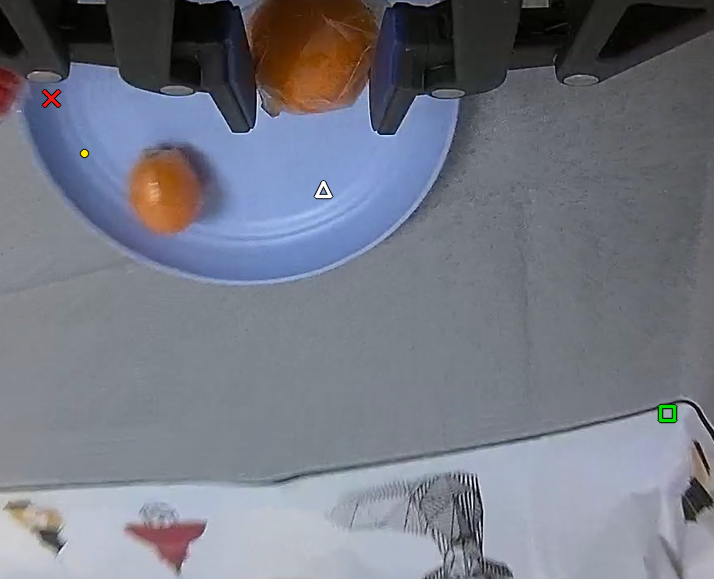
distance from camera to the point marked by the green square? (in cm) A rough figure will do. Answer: It's 41cm away.
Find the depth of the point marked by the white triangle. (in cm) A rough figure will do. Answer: About 29cm.
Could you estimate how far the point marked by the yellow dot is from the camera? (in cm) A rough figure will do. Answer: 27cm from the camera.
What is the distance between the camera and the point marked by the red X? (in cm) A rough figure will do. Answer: Somewhere near 25cm.
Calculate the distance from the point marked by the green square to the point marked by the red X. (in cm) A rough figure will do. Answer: That's roughly 45cm.
